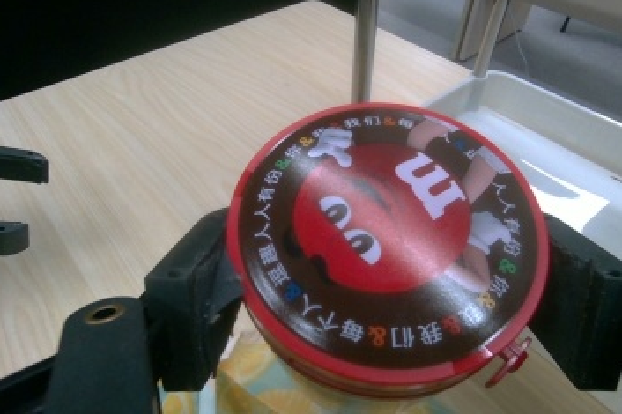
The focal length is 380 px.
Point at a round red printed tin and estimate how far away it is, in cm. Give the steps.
Pixel: (388, 235)
Opposite edges: (229, 251), (547, 251)
Size in the image = 547 - 229 = 318 px
Physical size ≈ 6.3 cm
Distance = focal length × physical size / size in the image = 380 × 6.3 / 318 = 7.5 cm
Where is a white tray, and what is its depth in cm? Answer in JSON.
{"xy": [621, 185], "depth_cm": 32.3}
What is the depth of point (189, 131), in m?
0.415
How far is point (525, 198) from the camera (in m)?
0.083
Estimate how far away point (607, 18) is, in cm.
127.6
